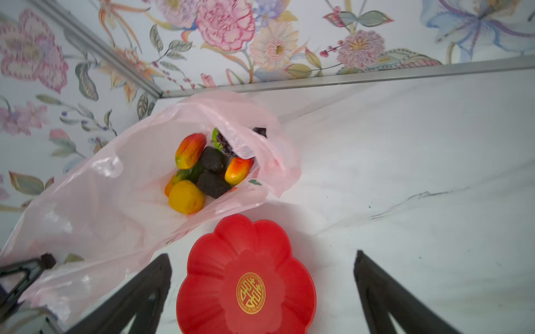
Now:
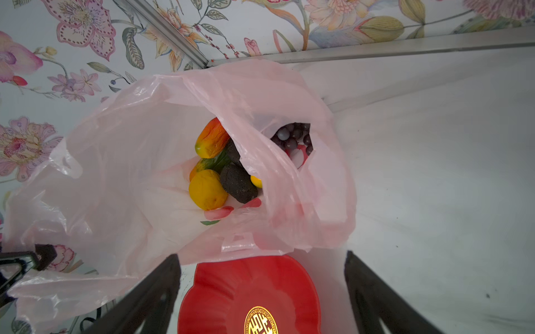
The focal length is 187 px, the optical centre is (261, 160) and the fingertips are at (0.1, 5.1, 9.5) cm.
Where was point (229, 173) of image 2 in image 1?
[207, 177]
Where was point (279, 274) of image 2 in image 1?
[258, 239]
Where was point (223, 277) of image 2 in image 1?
[211, 263]
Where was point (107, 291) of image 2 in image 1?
[128, 265]
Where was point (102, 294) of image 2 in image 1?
[125, 268]
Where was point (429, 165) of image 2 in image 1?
[335, 148]
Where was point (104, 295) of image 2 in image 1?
[127, 268]
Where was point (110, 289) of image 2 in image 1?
[131, 263]
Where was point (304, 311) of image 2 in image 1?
[280, 257]
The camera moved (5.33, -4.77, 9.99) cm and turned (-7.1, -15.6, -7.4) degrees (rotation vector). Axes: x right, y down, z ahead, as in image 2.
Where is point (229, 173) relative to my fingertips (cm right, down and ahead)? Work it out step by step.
In image 1: (207, 177)
Lens distortion: small
Without the rotation = (207, 177) rotated by (7.1, 15.6, 7.4) degrees = (259, 150)
Disparity in x = 259 - 229 = 30 px
Pixels from centre = 259 - 261 = -2 px
Depth = (focal length · move right - pixels from centre · move ahead) / disparity = (187 · 5.33 - (-2) · 9.99) / 30 = (996.71 - (-19.98)) / 30 = 1016.69 / 30 = 33.9 cm
Right of the camera = (x - centre x) · depth / focal length = (229 - 261) · 33.9 / 187 = -5.8 cm
Down from the camera = (y - centre y) · depth / focal length = (173 - 160) · 33.9 / 187 = 2.4 cm
Offset = (right, down, depth) - fingertips = (-5.8, 2.4, 33.9) - (0.1, 5.1, 9.5) = (-5.9, -2.7, 24.4) cm
Between the fingers? no
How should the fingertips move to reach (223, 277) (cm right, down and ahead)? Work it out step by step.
In image 1: (211, 263)
Lens distortion: small
Without the rotation = (211, 263) rotated by (7.1, 15.6, 7.4) degrees = (254, 228)
Disparity in y = 228 - 277 = -49 px
Pixels from centre = 228 - 160 = 68 px
Depth = (focal length · move down - pixels from centre · move ahead) / disparity = (187 · (-4.77) - 68 · 9.99) / (-49) = (-891.99 - 679.32) / (-49) = -1571.31 / (-49) = 32.1 cm
Right of the camera ≈ -6.6 cm
Down from the camera ≈ 18.8 cm
Offset = (right, down, depth) - fingertips = (-6.6, 18.8, 32.1) - (0.1, 5.1, 9.5) = (-6.7, 13.7, 22.6) cm
Between the fingers? no
